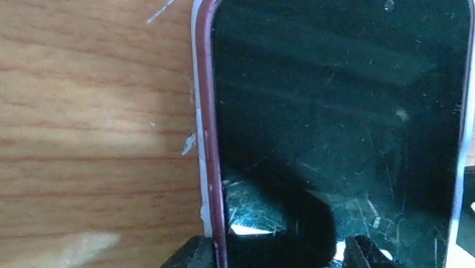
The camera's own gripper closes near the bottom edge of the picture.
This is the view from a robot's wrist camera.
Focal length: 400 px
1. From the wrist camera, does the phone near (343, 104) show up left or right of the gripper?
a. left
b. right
b
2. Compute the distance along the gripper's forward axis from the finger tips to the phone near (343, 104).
1.4cm.
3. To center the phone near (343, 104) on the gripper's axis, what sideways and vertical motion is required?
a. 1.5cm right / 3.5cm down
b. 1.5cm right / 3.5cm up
b
